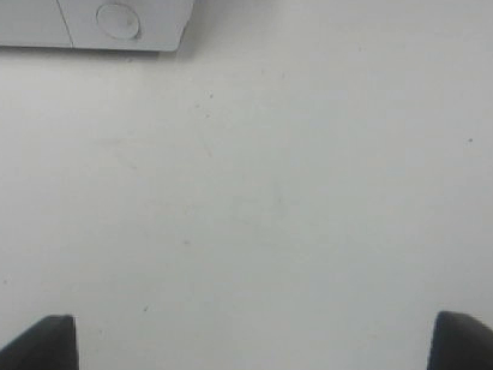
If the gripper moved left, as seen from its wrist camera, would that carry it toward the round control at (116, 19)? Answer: yes
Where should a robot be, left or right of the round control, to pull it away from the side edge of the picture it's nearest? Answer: right
